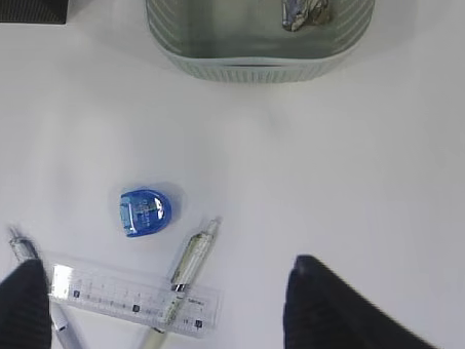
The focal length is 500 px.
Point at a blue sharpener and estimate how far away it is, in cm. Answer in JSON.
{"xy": [145, 211], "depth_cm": 39.9}
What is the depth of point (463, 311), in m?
0.367
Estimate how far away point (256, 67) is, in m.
0.334
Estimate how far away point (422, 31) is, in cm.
39.5
